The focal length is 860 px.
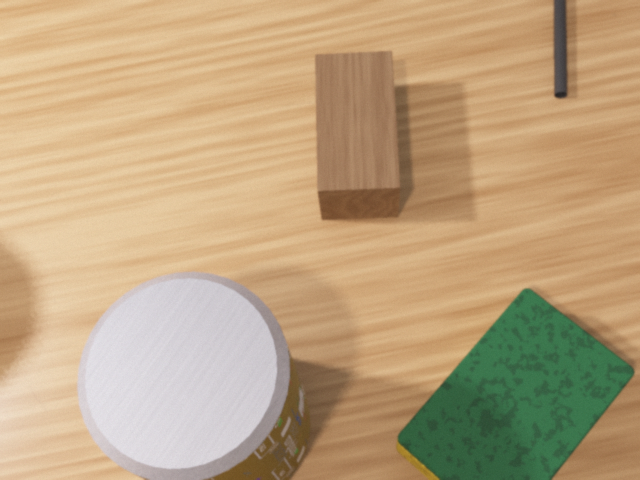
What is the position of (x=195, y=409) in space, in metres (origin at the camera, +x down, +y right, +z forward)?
(0.057, -0.042, 0.289)

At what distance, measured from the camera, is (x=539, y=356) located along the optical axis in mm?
370

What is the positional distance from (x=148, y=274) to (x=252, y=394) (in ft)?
0.507

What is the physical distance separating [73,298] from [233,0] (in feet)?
0.621

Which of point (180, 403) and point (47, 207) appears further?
point (47, 207)

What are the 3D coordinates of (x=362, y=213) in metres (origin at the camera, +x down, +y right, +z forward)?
(-0.013, 0.021, 0.425)

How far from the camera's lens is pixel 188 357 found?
0.971ft

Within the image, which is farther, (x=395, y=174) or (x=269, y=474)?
(x=395, y=174)

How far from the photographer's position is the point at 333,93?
42.0 centimetres

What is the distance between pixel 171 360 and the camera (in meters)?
0.296

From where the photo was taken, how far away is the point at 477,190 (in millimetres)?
433

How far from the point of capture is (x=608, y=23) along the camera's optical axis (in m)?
0.466

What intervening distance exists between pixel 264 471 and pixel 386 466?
80 millimetres

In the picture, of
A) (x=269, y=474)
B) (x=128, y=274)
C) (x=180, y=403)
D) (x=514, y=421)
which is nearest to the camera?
(x=180, y=403)

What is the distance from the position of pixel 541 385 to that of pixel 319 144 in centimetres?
14.9

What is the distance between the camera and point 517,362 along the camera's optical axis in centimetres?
36.9

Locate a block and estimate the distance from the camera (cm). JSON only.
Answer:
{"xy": [356, 136], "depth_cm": 41.0}

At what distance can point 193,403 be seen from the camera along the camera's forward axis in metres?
0.290
